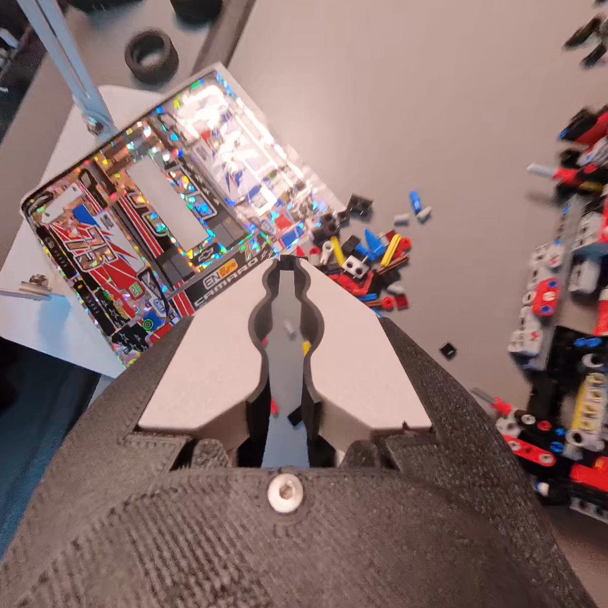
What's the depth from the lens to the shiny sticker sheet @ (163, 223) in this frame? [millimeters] 217 millimeters from the camera.
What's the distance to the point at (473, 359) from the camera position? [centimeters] Around 20 centimeters.
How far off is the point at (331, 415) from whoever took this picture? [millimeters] Somewhere near 70 millimeters.
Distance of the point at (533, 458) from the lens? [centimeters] Estimated at 17 centimeters.
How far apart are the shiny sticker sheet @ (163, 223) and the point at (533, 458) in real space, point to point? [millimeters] It comes to 273 millimeters.
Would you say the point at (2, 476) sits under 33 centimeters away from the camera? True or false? True
